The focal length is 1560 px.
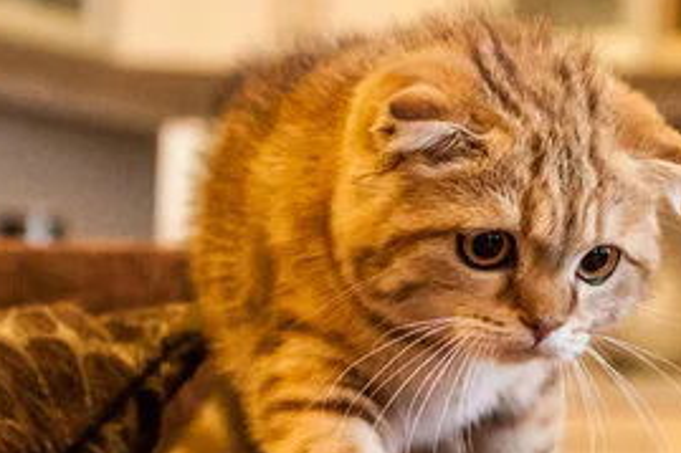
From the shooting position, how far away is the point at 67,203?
3.67 metres

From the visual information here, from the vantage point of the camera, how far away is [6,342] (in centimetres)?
96

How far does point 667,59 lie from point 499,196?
2.22m

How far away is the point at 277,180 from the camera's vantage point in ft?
3.43

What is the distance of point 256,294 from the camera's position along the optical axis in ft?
3.36

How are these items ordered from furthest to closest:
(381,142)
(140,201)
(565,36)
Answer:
1. (140,201)
2. (565,36)
3. (381,142)

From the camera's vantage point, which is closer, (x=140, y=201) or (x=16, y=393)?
(x=16, y=393)

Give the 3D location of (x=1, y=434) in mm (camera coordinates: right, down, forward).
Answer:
(-190, 117, 891)

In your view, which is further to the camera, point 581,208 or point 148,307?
point 148,307

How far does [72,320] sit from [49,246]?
0.89 feet

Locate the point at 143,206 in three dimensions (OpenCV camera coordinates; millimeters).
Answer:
(-479, -48, 3861)

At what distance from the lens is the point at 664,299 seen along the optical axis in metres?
3.10

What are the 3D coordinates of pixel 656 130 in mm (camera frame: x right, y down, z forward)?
(205, -63, 999)

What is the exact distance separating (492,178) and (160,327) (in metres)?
0.27

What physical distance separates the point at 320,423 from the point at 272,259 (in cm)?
13

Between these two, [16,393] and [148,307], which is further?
[148,307]

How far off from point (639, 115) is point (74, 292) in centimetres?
49

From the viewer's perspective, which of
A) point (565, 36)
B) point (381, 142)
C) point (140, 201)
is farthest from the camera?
point (140, 201)

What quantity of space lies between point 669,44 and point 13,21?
4.20 ft

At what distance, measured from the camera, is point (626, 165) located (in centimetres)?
97

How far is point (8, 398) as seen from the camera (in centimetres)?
92

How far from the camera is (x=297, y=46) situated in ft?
4.13

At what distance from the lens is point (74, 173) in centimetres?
370
